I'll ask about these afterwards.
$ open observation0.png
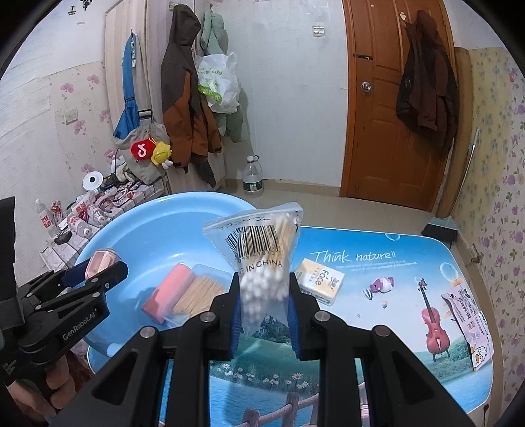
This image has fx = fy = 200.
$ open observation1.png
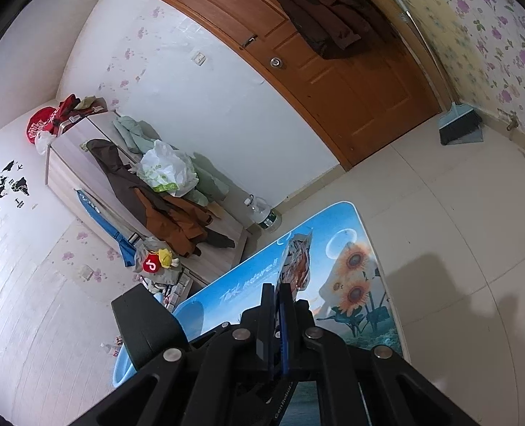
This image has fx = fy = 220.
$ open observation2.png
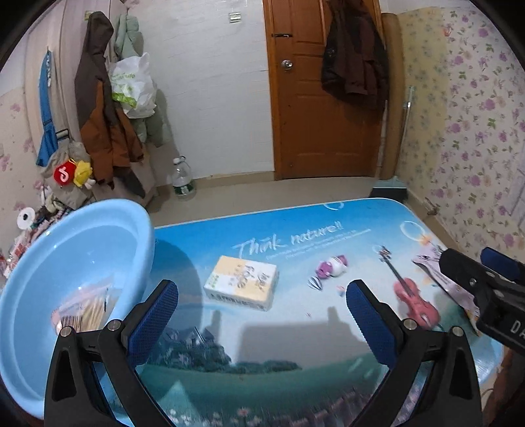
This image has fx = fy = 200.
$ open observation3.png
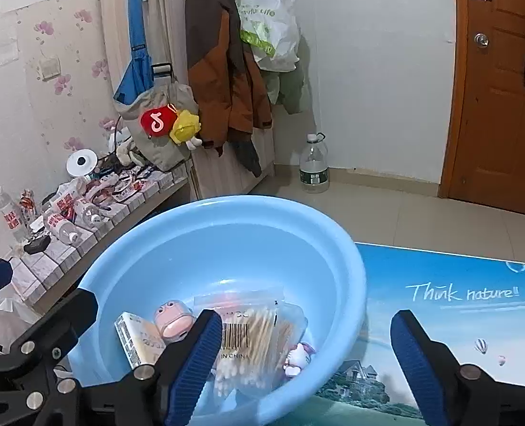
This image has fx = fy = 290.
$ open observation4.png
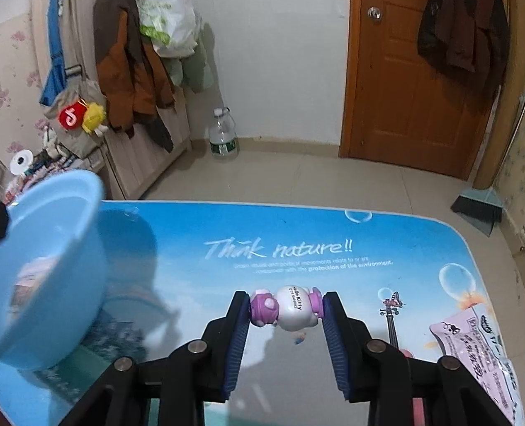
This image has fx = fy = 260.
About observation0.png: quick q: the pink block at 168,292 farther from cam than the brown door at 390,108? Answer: no
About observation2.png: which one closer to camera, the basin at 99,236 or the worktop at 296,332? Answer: the worktop
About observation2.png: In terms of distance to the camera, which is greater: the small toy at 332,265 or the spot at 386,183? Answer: the spot at 386,183
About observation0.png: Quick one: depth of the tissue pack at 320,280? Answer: roughly 9.5 inches
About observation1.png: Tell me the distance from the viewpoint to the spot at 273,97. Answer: roughly 52.4 inches
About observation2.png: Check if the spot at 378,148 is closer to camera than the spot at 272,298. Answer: no
